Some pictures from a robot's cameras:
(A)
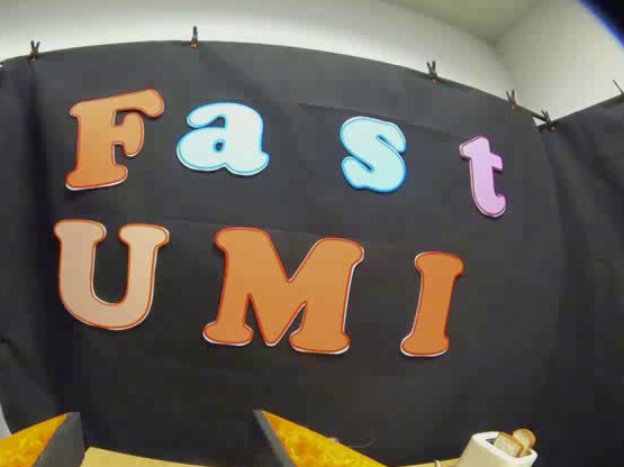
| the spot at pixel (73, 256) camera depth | 770 mm |
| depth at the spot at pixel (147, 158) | 836 mm |
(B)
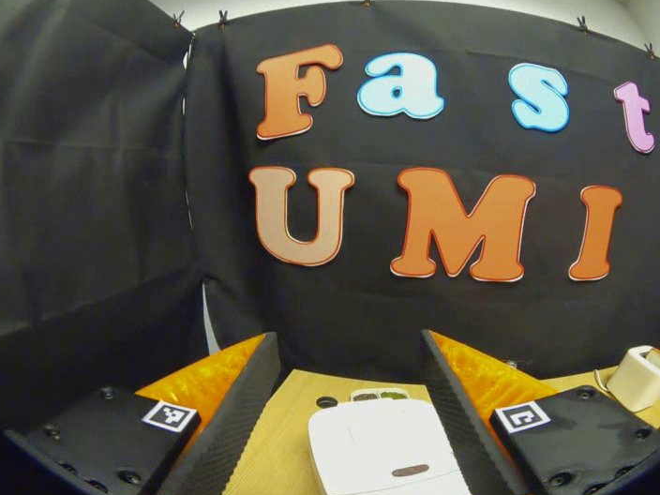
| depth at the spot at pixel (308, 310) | 893 mm |
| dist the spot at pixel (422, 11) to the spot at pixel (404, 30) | 111 mm |
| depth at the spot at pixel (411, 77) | 660 mm |
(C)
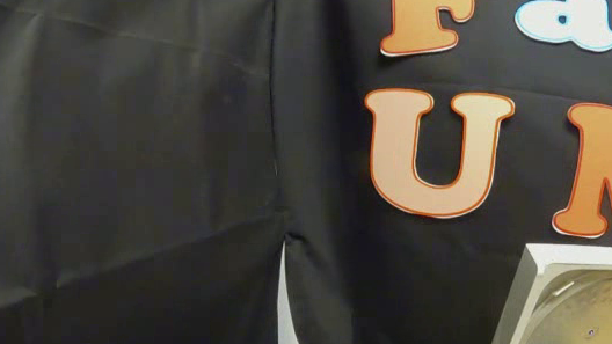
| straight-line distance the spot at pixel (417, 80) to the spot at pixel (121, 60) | 604 mm |
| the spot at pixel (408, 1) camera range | 802 mm |
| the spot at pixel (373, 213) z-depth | 860 mm |
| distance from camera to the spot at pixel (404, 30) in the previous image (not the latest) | 632 mm |
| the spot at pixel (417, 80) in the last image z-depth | 786 mm |
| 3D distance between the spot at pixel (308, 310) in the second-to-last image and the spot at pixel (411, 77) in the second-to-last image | 821 mm |
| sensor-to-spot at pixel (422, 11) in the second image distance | 597 mm |
